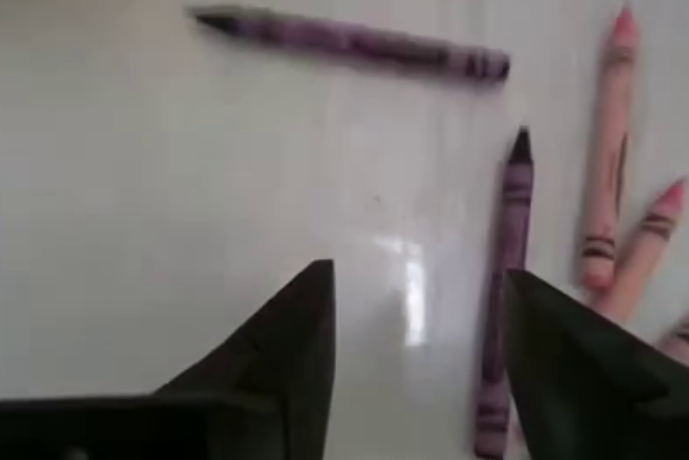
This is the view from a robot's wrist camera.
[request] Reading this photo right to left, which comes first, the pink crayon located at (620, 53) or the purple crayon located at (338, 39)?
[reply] The pink crayon.
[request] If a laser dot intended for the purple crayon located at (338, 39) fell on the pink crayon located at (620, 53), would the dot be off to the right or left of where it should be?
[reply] Right.
